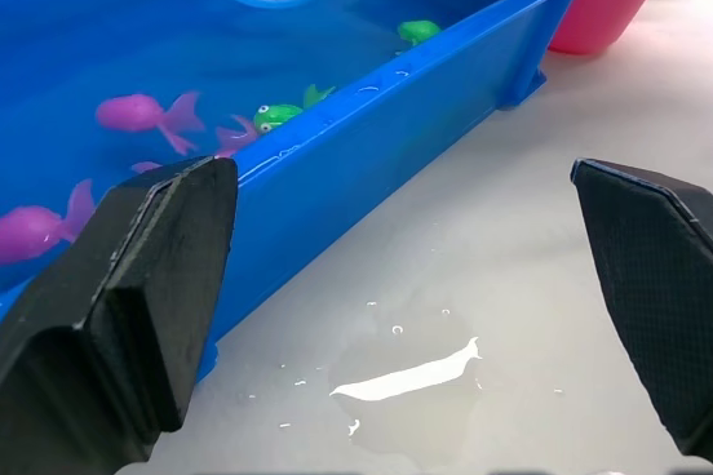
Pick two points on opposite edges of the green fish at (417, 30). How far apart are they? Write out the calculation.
Actual size: about 2.0 cm
Edges: (402, 38), (433, 22)
Size in pixels = sqrt((433 - 402)^2 + (38 - 22)^2) = 35 px
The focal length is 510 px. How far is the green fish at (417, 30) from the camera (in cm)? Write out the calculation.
Distance from the camera = focal length * actual size / size in pixels = 510 * 2.0 / 35 = 29.1 cm
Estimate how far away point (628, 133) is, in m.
0.301
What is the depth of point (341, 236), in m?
0.217
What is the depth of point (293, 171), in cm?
14.2
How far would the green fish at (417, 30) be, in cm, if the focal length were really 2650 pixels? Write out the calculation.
Distance from the camera = focal length * actual size / size in pixels = 2650 * 2.0 / 35 = 151.4 cm
